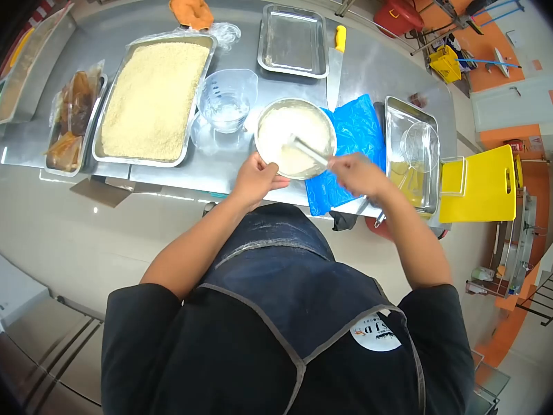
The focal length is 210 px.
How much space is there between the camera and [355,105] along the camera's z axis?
0.550 meters

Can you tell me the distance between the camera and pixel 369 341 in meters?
0.183

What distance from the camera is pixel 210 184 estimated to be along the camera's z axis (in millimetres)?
533

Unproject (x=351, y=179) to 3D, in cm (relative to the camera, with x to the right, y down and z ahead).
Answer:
(13.5, -5.1, 36.6)

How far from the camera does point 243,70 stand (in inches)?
14.62

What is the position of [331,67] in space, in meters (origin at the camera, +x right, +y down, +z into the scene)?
(0.169, -0.439, 0.541)

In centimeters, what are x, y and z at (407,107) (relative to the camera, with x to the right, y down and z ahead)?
(51.3, -39.8, 65.1)

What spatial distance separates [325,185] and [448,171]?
573mm

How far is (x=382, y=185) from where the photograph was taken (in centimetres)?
32.7

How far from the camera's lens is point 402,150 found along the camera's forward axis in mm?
620

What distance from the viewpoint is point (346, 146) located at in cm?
55.9

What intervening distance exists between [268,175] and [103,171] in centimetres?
49.0

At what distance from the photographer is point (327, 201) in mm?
554

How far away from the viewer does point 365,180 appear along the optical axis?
0.344 m
